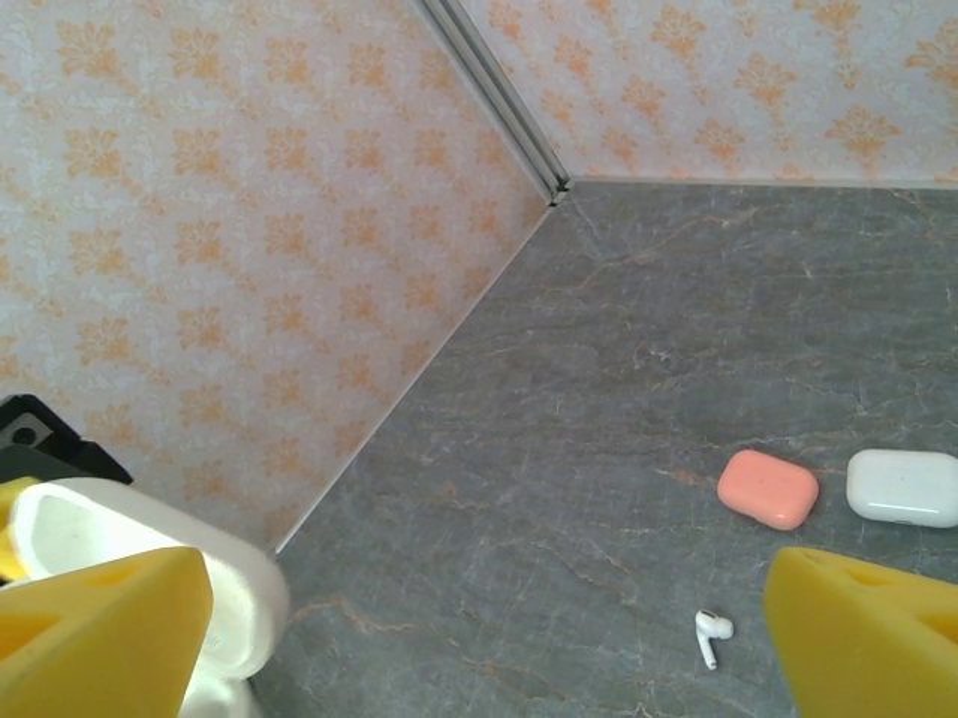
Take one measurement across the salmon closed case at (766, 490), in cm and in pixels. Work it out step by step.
Real span ≈ 4.3 cm
Opposite edges: (754, 518), (781, 460)
Span in the image = √((781 - 754)² + (518 - 460)²) = 64 px
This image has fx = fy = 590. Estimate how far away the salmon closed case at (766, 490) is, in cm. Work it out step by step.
Depth = focal length × real span / span in the image = 590 × 4.3 / 64 = 39.6 cm
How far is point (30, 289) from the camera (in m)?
0.565
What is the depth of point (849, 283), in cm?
46.5
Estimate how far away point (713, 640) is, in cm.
36.8
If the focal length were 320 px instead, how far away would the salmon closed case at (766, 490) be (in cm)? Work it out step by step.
Depth = focal length × real span / span in the image = 320 × 4.3 / 64 = 21.5 cm
